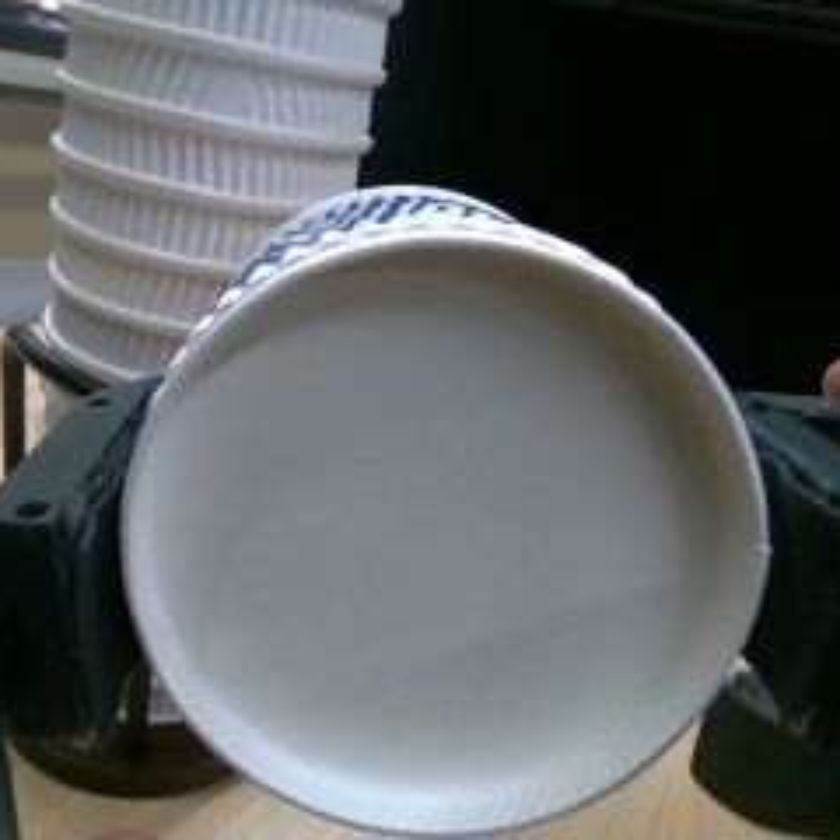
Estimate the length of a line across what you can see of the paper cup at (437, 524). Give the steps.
Actual size ≈ 6.7 cm
Edge pixels: (161, 386), (730, 671)
Size in pixels = sqrt((730 - 161)^2 + (671 - 386)^2) = 636 px
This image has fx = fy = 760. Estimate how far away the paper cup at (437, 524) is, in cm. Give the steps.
Depth = focal length * actual size / size in pixels = 760 * 6.7 / 636 = 8.0 cm
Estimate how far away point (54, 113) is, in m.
1.531
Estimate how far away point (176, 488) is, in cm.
8.2
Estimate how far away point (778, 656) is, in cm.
8.2
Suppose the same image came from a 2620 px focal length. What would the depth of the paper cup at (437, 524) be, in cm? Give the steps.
Depth = focal length * actual size / size in pixels = 2620 * 6.7 / 636 = 27.6 cm
